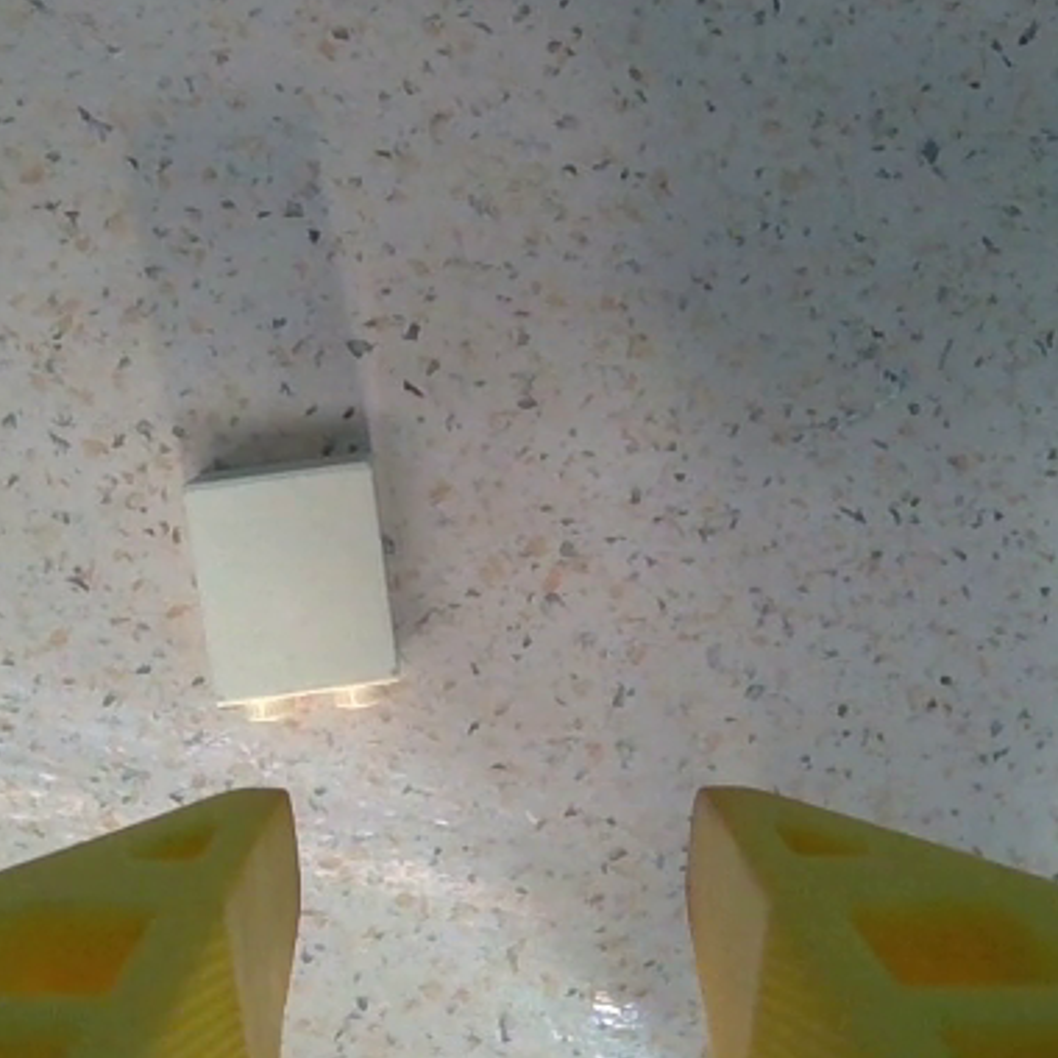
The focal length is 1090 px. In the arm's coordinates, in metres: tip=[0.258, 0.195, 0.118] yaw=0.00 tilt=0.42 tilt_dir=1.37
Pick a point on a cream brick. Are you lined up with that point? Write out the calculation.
Cream brick: at (290, 583)
Spot straight below the gripper: (440, 600)
Offset right in the image ≈ -0.026 m
Offset up in the image ≈ 0.007 m
Image right, in the arm's axes = (cos(yaw), sin(yaw)) = (cos(0.00), sin(0.00)) = (1.000, 0.000)
Image up, in the arm's axes = (-sin(yaw), cos(yaw)) = (0.000, 1.000)
Move = offset right * image right + offset up * image up = -0.026 * (1.000, 0.000) + 0.007 * (0.000, 1.000) = (-0.026, 0.007) m
Goal = tip + move = (0.258, 0.195) + (-0.026, 0.007) = (0.232, 0.202) m
Length of the move = sqrt((-0.026)^2 + 0.007^2) = 0.027 m
Lined up (within 0.02 m)? 0.027 >= 0.02, so no
